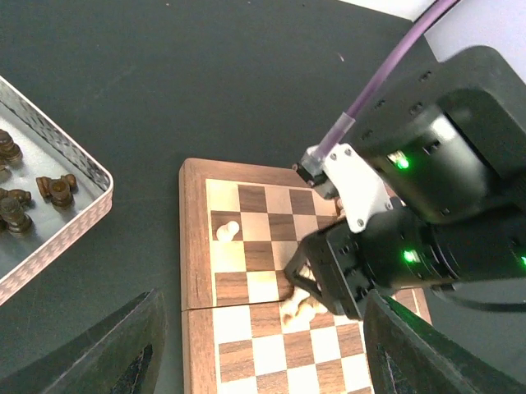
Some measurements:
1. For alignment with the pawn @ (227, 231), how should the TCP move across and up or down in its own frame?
It's 3.7 cm left and 8.1 cm down.
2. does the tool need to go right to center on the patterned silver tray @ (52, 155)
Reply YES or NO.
NO
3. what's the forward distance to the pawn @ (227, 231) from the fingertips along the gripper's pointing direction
Something like 17.7 cm.
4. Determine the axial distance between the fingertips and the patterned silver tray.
19.7 cm forward.
